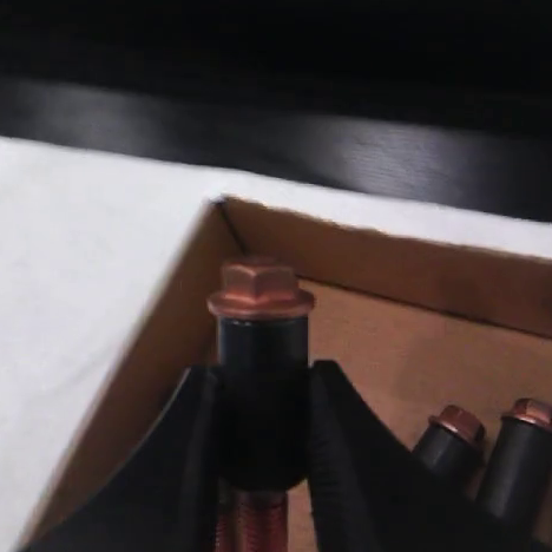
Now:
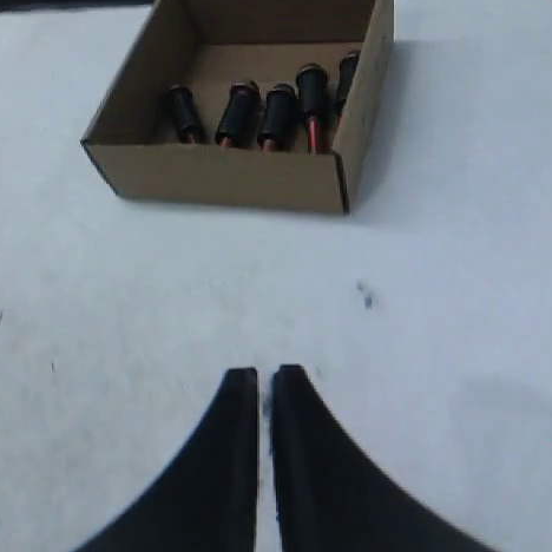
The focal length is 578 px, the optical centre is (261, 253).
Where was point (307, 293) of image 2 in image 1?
out of view
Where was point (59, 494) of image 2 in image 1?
out of view
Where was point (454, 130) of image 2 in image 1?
out of view
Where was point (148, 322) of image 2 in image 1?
out of view
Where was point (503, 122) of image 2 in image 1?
out of view
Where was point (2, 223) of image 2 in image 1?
out of view
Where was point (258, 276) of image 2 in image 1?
out of view
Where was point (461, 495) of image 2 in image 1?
out of view
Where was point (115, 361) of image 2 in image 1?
out of view
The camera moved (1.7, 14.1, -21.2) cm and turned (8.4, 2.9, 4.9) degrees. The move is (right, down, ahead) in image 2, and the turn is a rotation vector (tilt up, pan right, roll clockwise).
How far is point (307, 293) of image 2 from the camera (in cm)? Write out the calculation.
Same point in image 1: out of view, so can't triangulate
Estimated depth ≈ 35.0 cm
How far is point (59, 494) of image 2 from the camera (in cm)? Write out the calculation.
Same point in image 1: out of view, so can't triangulate
Estimated depth ≈ 30.5 cm
